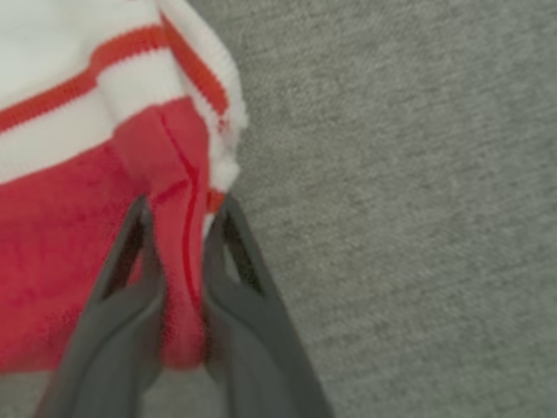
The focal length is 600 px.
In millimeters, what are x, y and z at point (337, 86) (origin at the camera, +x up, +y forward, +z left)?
(23, 112, -11)

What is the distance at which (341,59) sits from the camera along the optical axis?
0.371 feet

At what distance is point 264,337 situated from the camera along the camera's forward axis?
0.075 meters

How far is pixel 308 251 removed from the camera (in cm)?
10.8

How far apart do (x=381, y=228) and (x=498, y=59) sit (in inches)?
1.48

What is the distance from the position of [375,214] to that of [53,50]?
63 millimetres

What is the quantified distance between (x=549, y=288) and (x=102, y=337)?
0.076m

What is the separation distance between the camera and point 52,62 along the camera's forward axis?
9.8 cm

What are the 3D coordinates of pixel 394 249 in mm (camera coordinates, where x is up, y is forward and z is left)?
(-7, 109, -19)

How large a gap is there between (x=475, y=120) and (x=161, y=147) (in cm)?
5.7

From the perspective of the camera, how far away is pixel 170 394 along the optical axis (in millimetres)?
104

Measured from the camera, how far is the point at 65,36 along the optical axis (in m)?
0.098

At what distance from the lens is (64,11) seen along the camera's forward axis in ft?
0.321

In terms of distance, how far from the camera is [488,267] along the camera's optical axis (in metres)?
0.110

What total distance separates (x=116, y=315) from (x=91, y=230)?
0.031 metres

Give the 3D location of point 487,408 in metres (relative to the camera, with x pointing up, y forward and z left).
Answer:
(-0.033, 0.108, -0.033)

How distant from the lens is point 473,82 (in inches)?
4.48

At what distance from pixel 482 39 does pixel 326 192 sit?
0.040 m
